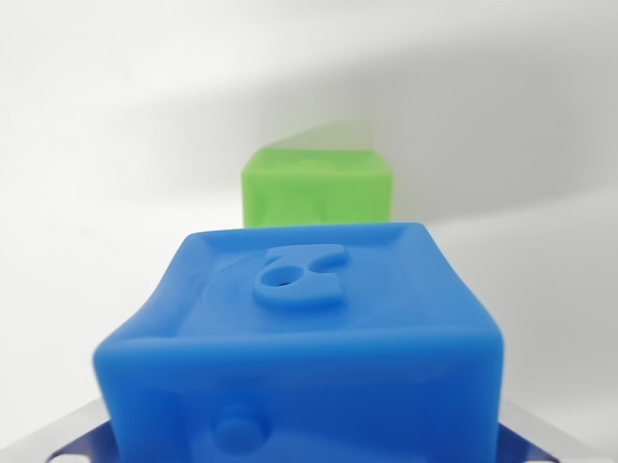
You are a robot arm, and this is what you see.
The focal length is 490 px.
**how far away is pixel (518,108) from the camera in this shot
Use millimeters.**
It's 216 millimeters away.

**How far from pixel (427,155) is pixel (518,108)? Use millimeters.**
About 44 millimeters apart.

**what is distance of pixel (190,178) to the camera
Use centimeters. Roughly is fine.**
Depth: 23 centimeters.

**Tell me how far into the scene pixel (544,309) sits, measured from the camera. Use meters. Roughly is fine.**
About 0.24 meters.

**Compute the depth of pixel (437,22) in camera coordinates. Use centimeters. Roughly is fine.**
Its depth is about 21 centimeters.

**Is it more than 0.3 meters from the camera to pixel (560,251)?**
No

